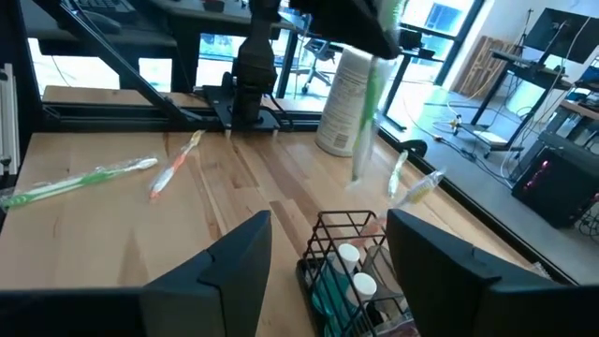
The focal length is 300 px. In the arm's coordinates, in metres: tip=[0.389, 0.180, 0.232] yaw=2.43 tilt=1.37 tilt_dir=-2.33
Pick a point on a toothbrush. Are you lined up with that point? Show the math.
Toothbrush: at (103, 174)
Where the gripper would land if lowered vertically: below the image
Error right in the image ≈ -0.256 m
Error up in the image ≈ 0.271 m
Image right, in the arm's axes = (cos(yaw), sin(yaw)) = (cos(2.43), sin(2.43)) = (-0.757, 0.653)
Image up, in the arm's axes = (-sin(yaw), cos(yaw)) = (-0.653, -0.757)
Move = error right × image right + error up × image up = -0.256 × (-0.757, 0.653) + 0.271 × (-0.653, -0.757) = (0.017, -0.372) m
New position = tip + move = (0.389, 0.180) + (0.017, -0.372) = (0.406, -0.192) m
Length of the move = √(0.017² + (-0.372)²) = 0.372 m
Lined up (within 0.02 m)? 0.372 ≥ 0.02, so no
